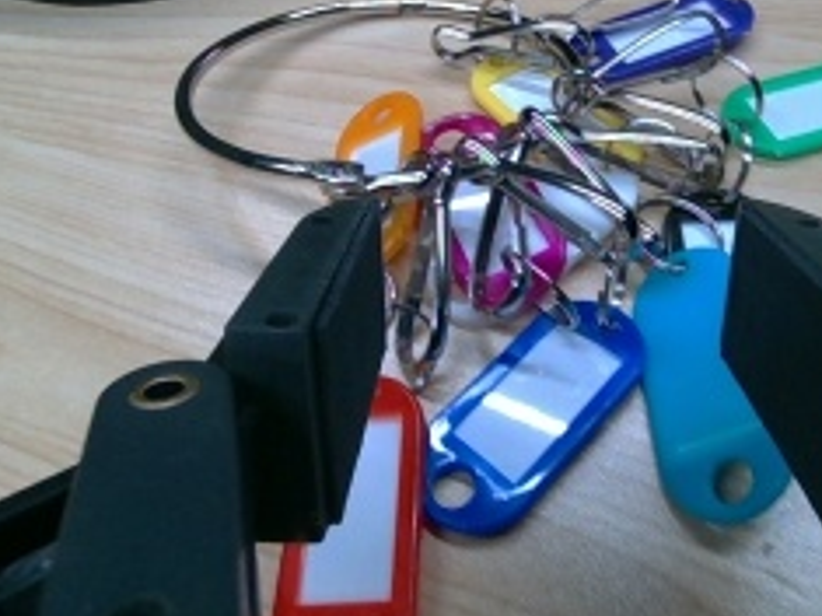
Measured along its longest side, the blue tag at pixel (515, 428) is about 4.7 centimetres.
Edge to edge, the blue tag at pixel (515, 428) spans 2.1 centimetres.
